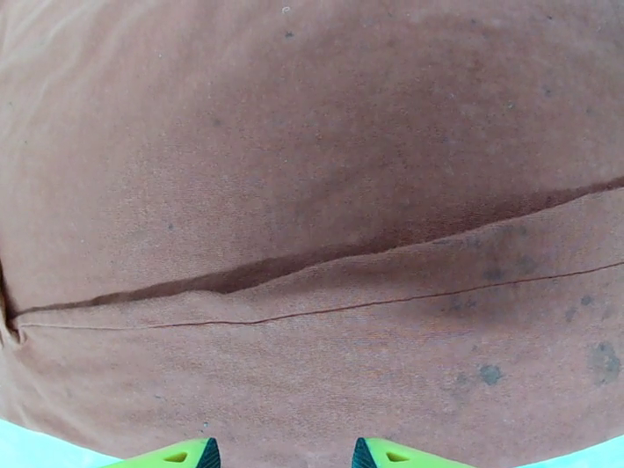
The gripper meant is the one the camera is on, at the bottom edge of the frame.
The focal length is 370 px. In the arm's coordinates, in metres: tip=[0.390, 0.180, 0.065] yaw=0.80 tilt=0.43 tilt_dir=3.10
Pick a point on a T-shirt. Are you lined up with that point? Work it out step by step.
T-shirt: at (274, 177)
Where the gripper would land: (331, 372)
Offset right in the picture ≈ -0.023 m
Offset up in the picture ≈ 0.075 m
Picture right, in the arm's axes = (cos(yaw), sin(yaw)) = (cos(0.80), sin(0.80)) = (0.697, 0.717)
Picture up, in the arm's axes = (-sin(yaw), cos(yaw)) = (-0.717, 0.697)
Move = offset right * picture right + offset up * picture up = -0.023 * (0.697, 0.717) + 0.075 * (-0.717, 0.697) = (-0.070, 0.036) m
Goal = tip + move = (0.390, 0.180) + (-0.070, 0.036) = (0.320, 0.216) m
Distance to move = sqrt((-0.070)^2 + 0.036^2) = 0.079 m
Lined up (within 0.02 m)? 0.079 >= 0.02, so no
